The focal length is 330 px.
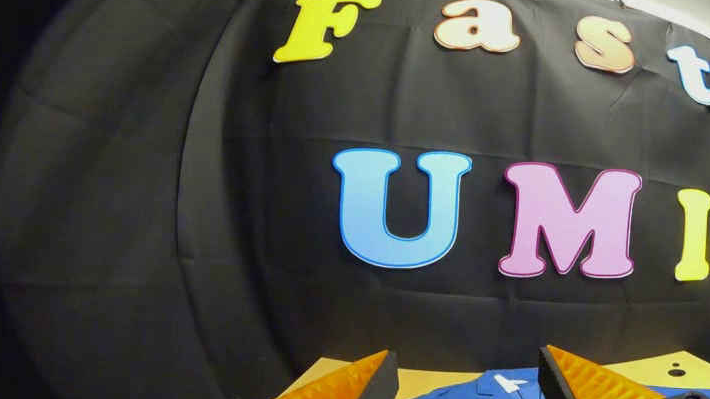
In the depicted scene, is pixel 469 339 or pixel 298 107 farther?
pixel 298 107

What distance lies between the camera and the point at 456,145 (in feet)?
2.394

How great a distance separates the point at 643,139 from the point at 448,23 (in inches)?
26.25

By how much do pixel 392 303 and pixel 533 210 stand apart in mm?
435

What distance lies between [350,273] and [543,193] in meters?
0.527

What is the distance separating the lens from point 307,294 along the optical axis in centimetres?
81.9

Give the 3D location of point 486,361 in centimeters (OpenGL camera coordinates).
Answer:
(31.3, -48.9, -68.7)

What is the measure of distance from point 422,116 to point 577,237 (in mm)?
518

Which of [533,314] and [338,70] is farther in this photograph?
[338,70]

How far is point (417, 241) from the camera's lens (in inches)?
29.21

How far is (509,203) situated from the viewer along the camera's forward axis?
690mm

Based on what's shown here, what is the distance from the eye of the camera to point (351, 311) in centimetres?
78.4

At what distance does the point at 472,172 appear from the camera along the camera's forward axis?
71.7cm

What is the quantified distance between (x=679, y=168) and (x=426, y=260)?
791 millimetres

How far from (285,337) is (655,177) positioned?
1.169m

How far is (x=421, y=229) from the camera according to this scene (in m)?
0.741

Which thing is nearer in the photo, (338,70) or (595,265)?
(595,265)

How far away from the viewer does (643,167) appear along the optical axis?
1.905 ft

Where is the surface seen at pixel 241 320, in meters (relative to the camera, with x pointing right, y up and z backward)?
(-0.364, -0.382, -0.851)

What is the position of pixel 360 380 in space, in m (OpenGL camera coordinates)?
(-0.004, -0.083, -0.113)

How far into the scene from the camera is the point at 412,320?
740mm
